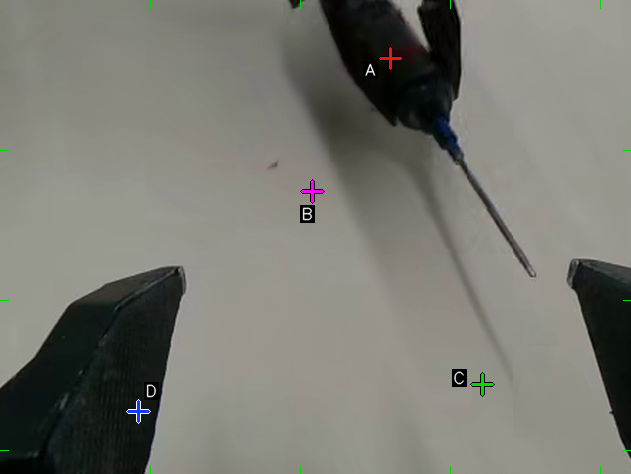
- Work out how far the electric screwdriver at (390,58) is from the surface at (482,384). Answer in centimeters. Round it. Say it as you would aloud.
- seventeen centimetres
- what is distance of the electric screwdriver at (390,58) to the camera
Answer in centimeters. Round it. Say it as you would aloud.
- twenty-nine centimetres
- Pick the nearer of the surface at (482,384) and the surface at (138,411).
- the surface at (138,411)
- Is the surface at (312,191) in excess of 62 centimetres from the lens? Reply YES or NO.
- NO
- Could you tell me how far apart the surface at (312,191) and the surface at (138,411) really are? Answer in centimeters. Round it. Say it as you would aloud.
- twenty-five centimetres
